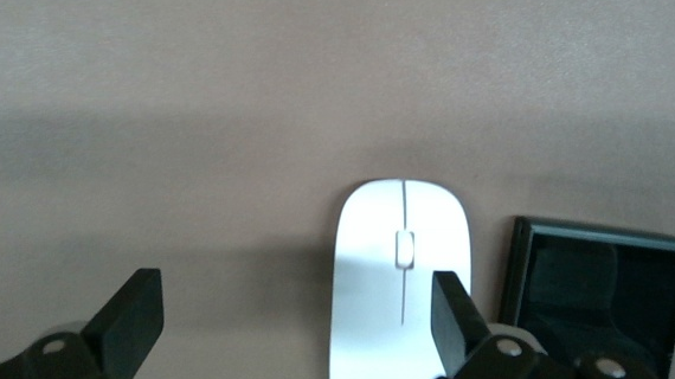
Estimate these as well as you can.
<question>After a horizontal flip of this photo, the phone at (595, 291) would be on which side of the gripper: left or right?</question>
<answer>Left.</answer>
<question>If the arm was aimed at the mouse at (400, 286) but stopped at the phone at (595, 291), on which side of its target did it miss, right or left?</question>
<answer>Right.</answer>
